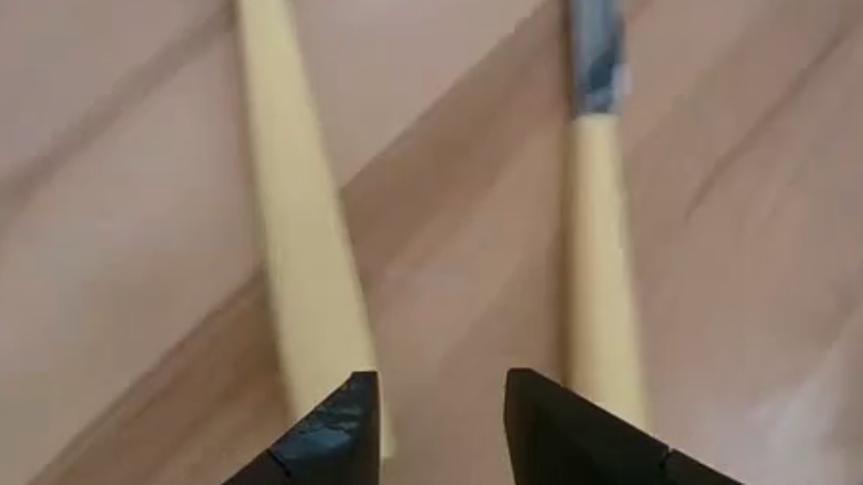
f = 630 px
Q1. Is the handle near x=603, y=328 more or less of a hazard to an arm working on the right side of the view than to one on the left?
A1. More

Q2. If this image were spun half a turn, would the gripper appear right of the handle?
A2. Yes

